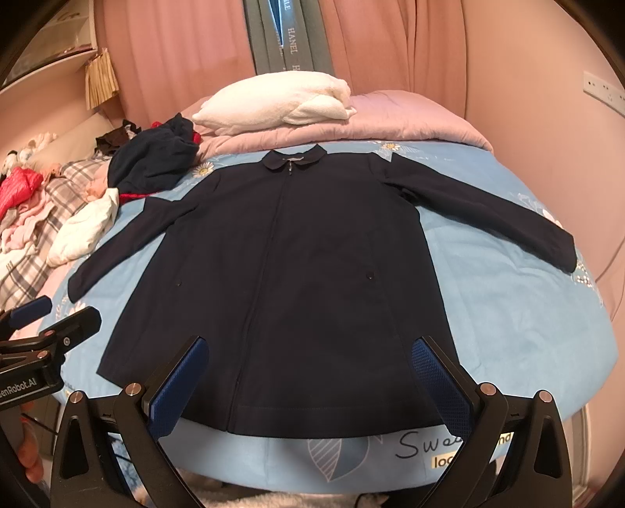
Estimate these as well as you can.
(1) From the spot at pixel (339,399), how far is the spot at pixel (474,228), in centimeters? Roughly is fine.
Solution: Around 34 cm
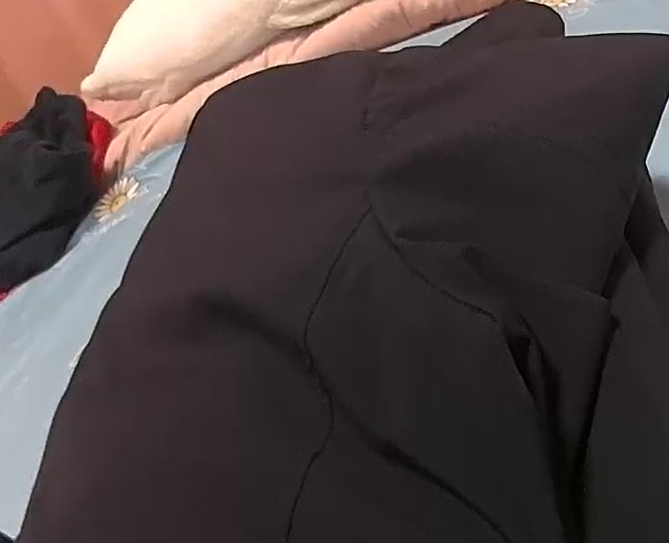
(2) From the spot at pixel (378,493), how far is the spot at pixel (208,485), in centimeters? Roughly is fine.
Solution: Around 5 cm
